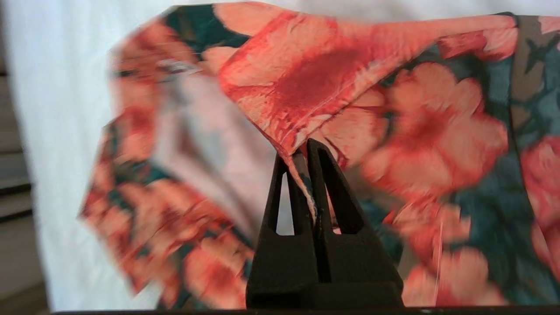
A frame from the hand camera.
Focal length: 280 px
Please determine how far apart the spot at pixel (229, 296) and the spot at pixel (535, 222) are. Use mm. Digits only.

276

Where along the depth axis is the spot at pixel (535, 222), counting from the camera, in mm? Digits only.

172

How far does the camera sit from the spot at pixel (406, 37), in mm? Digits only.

187

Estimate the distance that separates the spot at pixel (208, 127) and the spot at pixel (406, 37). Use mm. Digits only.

211

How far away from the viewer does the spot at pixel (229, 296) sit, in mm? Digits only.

303

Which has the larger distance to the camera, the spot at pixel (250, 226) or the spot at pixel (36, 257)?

spot at pixel (36, 257)

